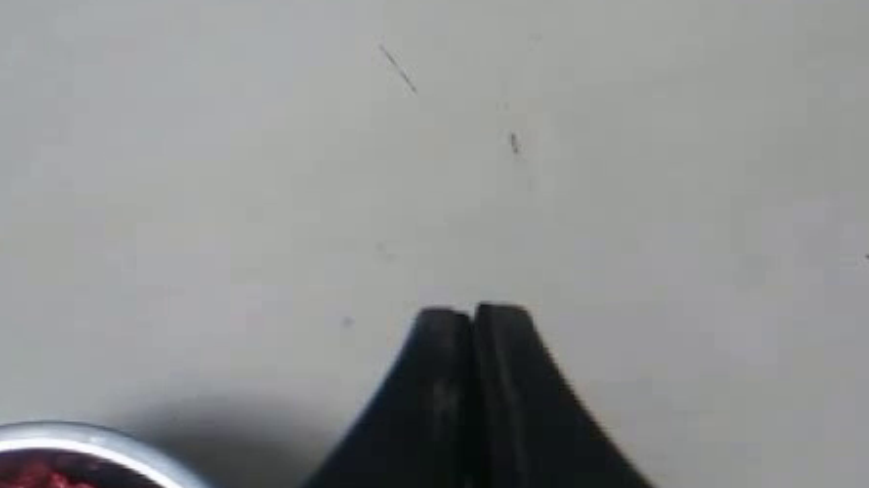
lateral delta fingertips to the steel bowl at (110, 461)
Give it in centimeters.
11cm to the left.

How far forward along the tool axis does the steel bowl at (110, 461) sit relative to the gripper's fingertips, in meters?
0.14m.

